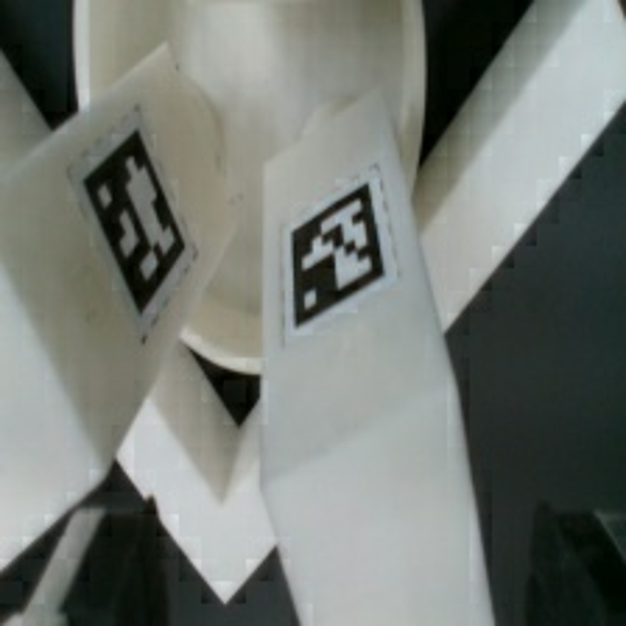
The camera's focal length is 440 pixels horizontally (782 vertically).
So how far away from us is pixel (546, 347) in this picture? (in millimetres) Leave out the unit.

177

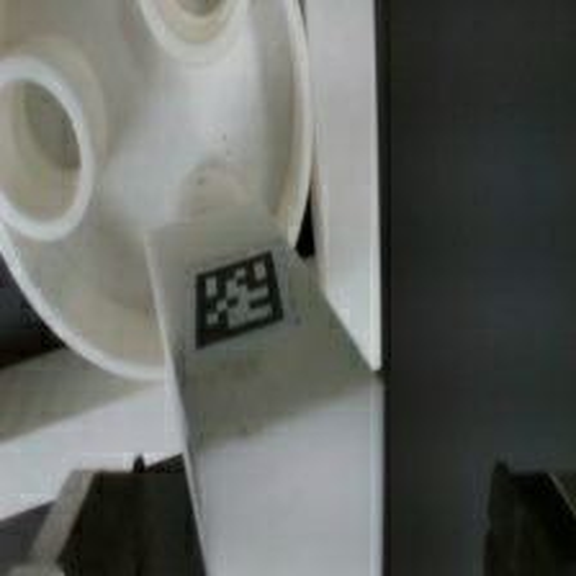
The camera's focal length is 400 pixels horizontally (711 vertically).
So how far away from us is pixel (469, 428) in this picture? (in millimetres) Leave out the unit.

228

